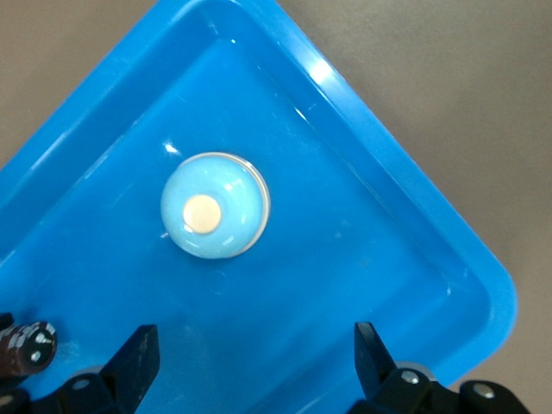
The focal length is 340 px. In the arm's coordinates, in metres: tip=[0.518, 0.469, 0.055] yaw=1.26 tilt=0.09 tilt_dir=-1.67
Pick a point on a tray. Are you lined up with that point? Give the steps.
Tray: at (363, 241)
Spot straight below the gripper: (267, 288)
Offset right in the image ≈ 0.061 m
Offset up in the image ≈ 0.031 m
Image right, in the arm's axes = (cos(yaw), sin(yaw)) = (cos(1.26), sin(1.26)) = (0.306, 0.952)
Image up, in the arm's axes = (-sin(yaw), cos(yaw)) = (-0.952, 0.306)
Move = offset right × image right + offset up × image up = 0.061 × (0.306, 0.952) + 0.031 × (-0.952, 0.306) = (-0.011, 0.068) m
Target = tip + move = (0.518, 0.469) + (-0.011, 0.068) = (0.507, 0.537) m
Length of the move = √((-0.011)² + 0.068²) = 0.069 m
Lined up (within 0.02 m)? 0.069 ≥ 0.02, so no
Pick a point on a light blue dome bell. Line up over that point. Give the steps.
Light blue dome bell: at (216, 198)
Spot straight below the gripper: (267, 288)
Offset right in the image ≈ -0.022 m
Offset up in the image ≈ 0.063 m
Image right, in the arm's axes = (cos(yaw), sin(yaw)) = (cos(1.26), sin(1.26)) = (0.306, 0.952)
Image up, in the arm's axes = (-sin(yaw), cos(yaw)) = (-0.952, 0.306)
Move = offset right × image right + offset up × image up = -0.022 × (0.306, 0.952) + 0.063 × (-0.952, 0.306) = (-0.067, -0.002) m
Target = tip + move = (0.518, 0.469) + (-0.067, -0.002) = (0.451, 0.467) m
Length of the move = √((-0.067)² + (-0.002)²) = 0.067 m
Lined up already (within 0.02 m)? 0.067 ≥ 0.02, so no
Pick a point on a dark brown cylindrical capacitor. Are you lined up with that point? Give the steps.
Dark brown cylindrical capacitor: at (28, 345)
Spot straight below the gripper: (267, 288)
Offset right in the image ≈ -0.149 m
Offset up in the image ≈ -0.031 m
Image right, in the arm's axes = (cos(yaw), sin(yaw)) = (cos(1.26), sin(1.26)) = (0.306, 0.952)
Image up, in the arm's axes = (-sin(yaw), cos(yaw)) = (-0.952, 0.306)
Move = offset right × image right + offset up × image up = -0.149 × (0.306, 0.952) + (-0.031) × (-0.952, 0.306) = (-0.016, -0.151) m
Target = tip + move = (0.518, 0.469) + (-0.016, -0.151) = (0.502, 0.318) m
Length of the move = √((-0.016)² + (-0.151)²) = 0.152 m
Lined up (within 0.02 m)? 0.152 ≥ 0.02, so no
